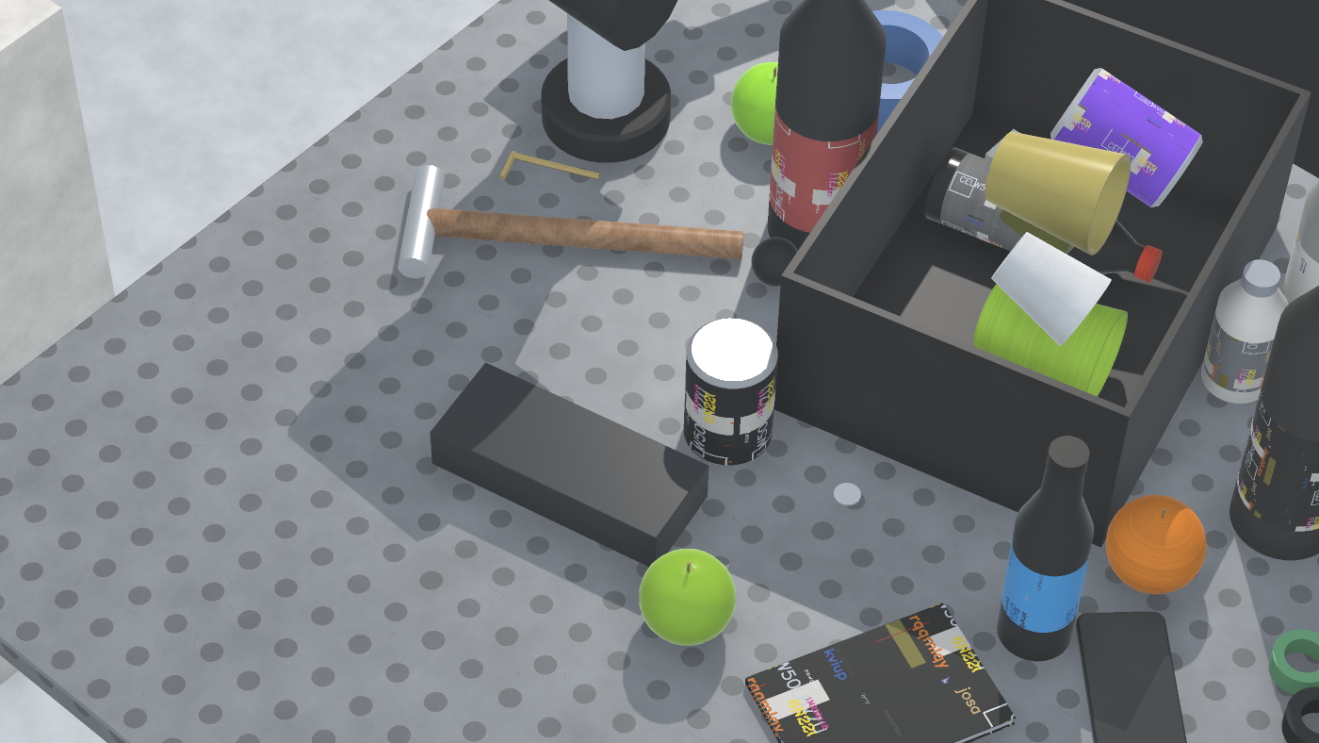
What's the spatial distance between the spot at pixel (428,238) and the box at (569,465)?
about 29 cm
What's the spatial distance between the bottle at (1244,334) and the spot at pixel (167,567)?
about 90 cm
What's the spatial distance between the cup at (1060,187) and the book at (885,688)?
about 44 cm
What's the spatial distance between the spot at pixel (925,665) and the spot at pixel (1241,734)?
about 25 cm
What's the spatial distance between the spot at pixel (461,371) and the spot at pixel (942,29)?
about 60 cm
